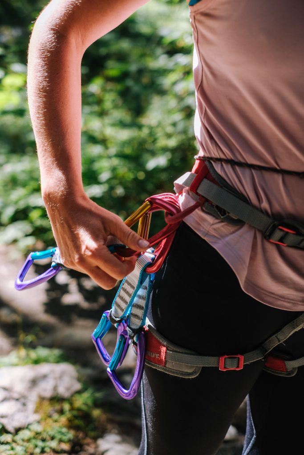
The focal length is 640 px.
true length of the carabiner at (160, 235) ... 0.097 m
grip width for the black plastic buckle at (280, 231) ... 0.039 m
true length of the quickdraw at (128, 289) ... 0.243 m
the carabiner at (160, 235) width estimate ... 0.061 m
